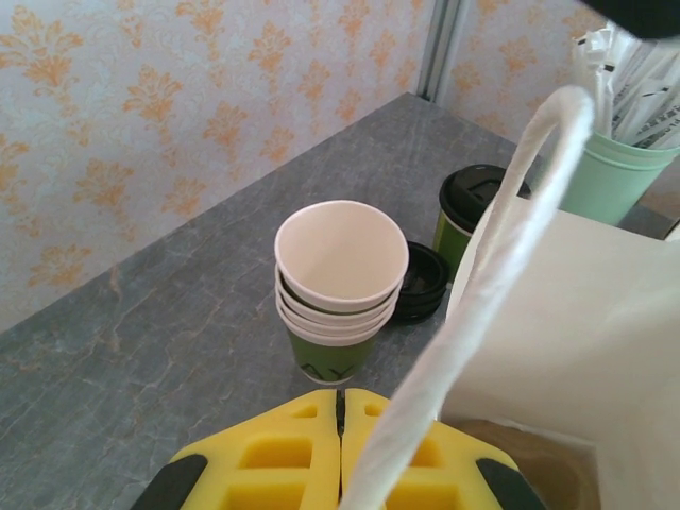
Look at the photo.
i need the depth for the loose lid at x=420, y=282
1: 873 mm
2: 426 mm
2
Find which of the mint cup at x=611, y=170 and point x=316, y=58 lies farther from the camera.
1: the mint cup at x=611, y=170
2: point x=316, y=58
2
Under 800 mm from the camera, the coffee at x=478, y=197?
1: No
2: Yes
2
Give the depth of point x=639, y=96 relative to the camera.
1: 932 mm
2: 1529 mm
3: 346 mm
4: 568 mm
3
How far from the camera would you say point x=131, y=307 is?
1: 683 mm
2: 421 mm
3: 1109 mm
2
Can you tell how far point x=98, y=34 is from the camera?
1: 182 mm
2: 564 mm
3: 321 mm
3
